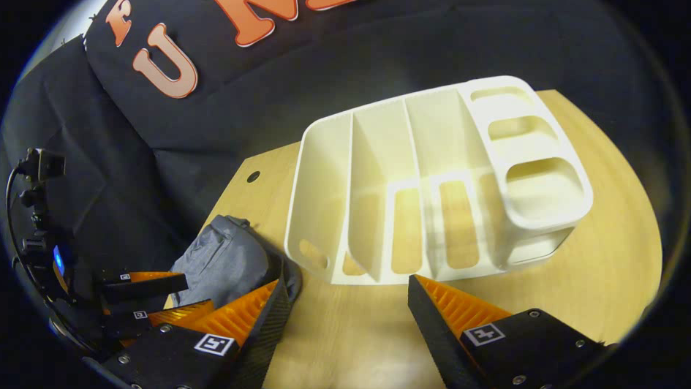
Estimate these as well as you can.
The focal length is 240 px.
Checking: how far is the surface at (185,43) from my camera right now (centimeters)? 41.4
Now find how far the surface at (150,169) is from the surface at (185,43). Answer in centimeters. 72.0
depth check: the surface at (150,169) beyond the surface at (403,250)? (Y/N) Y
